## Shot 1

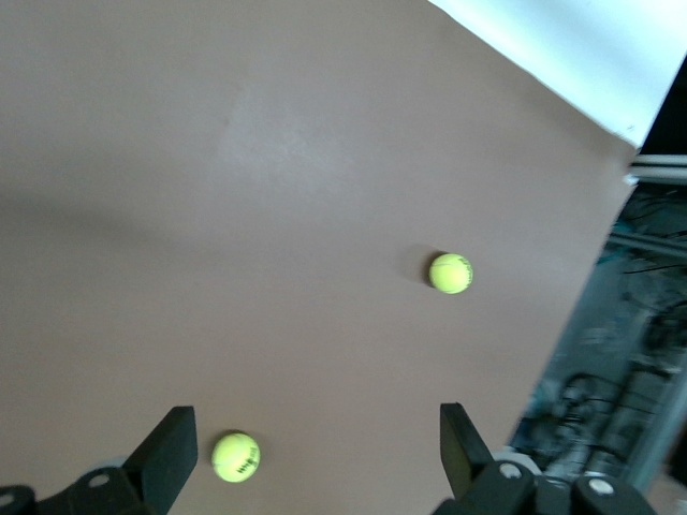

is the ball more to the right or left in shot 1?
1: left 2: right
1

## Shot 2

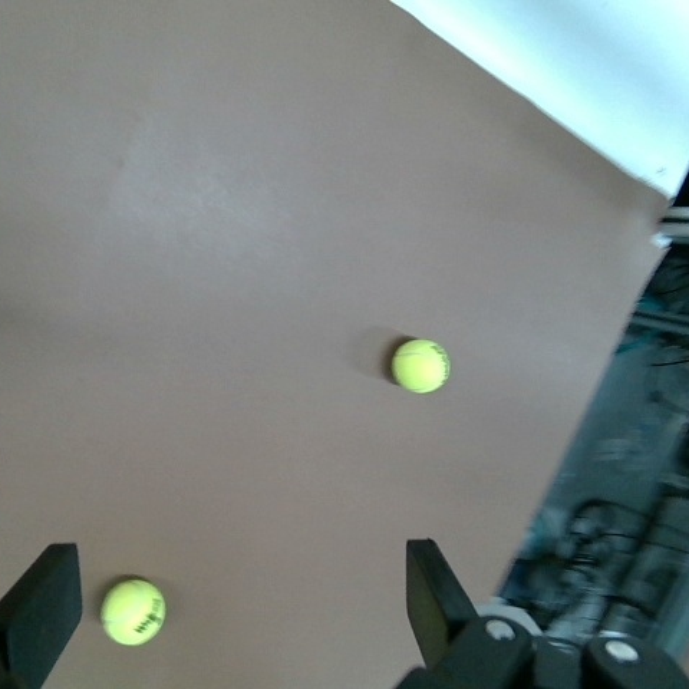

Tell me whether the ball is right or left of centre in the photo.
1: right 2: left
2

